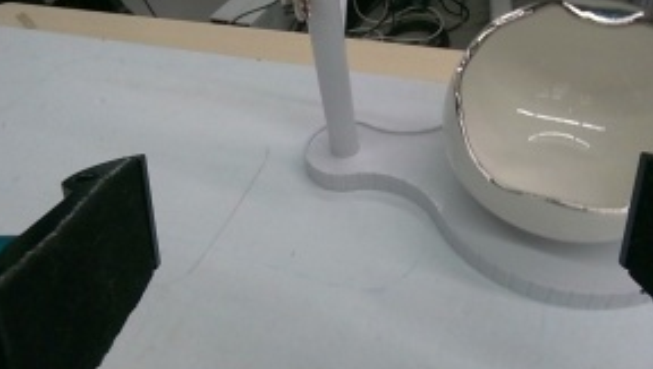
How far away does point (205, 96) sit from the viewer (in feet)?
1.441

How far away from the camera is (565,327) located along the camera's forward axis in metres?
0.259

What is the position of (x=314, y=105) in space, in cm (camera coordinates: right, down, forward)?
(-1.0, -6.6, 40.8)

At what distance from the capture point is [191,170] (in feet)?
1.230

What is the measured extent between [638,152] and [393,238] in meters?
0.153

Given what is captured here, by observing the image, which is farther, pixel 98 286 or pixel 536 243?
pixel 536 243

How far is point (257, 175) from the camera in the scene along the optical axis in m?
0.363

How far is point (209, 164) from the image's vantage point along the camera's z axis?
377 mm

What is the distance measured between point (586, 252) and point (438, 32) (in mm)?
1411

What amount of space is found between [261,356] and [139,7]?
2.129 metres

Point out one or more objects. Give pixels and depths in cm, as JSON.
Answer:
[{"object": "white bowl", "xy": [581, 125], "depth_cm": 30.1}, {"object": "white stand", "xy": [533, 275], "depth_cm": 26.7}]

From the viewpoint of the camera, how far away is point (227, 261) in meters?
0.316

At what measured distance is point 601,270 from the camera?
10.35 inches

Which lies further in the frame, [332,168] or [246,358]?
[332,168]

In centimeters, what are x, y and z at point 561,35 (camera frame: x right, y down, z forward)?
(13.3, -8.5, 27.2)

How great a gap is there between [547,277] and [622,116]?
11.2 cm

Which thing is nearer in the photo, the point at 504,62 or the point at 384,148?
the point at 504,62

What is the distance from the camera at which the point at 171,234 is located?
33.6 cm
